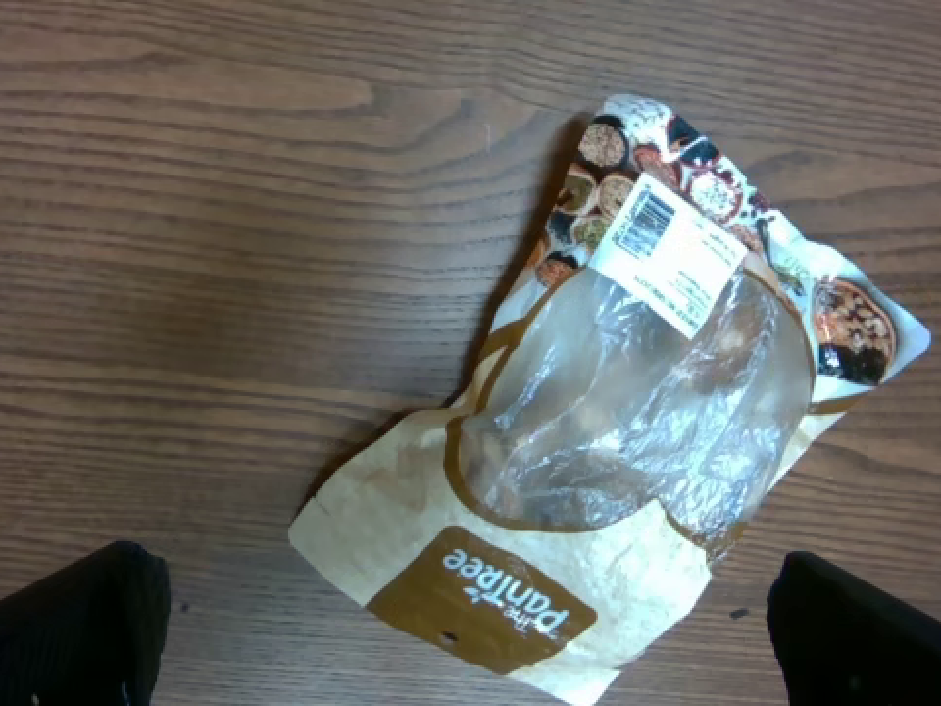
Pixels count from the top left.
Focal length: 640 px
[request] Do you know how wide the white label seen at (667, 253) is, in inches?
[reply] Something like 1.7 in.
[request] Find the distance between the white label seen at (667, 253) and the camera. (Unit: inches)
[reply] Depth: 8.5 in.
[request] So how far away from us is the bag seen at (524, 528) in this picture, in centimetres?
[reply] 22.1 cm from the camera.
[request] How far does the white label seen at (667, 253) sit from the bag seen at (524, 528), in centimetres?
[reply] Straight line: 10.6 cm.
